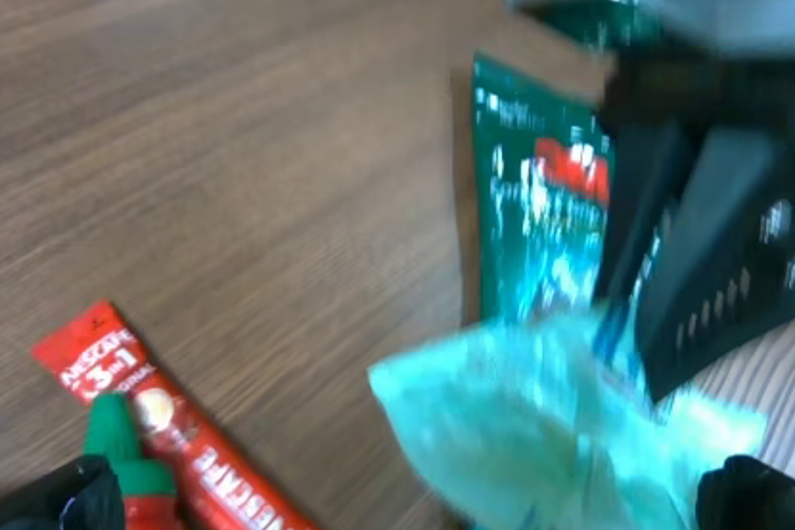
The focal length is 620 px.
### If you covered the half of the photo that doesn't show the green lid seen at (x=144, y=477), which half would stay visible, right or left?
left

### Would the red sachet seen at (x=98, y=360) be on the left or right hand side of a person looking over the camera's shoulder?
left

### Where should a robot be, left or right of the green lid, to pull it away from the side edge of the picture it's nearest?
right

### In a y-up frame laid over the photo, is the y component of the offset vector from the red sachet seen at (x=98, y=360) toward the green lid negative or positive?
negative

